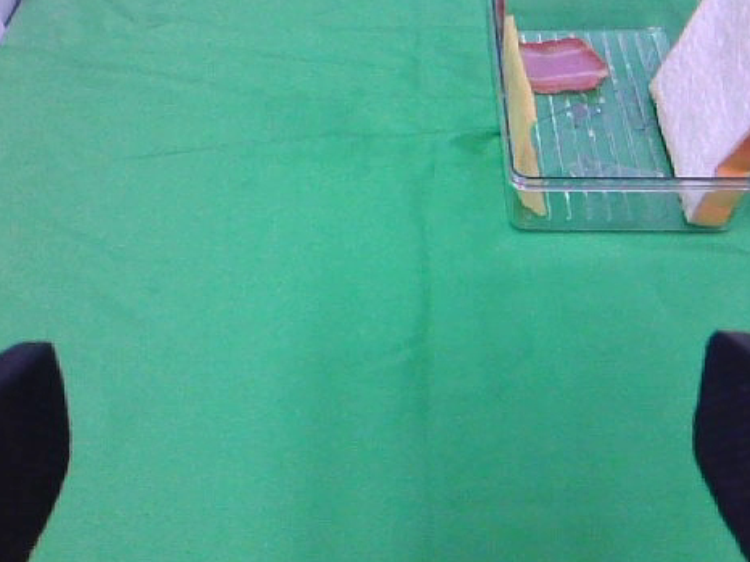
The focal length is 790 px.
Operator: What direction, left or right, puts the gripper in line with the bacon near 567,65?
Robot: Right.
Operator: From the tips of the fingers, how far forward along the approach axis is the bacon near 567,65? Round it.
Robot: 16in.
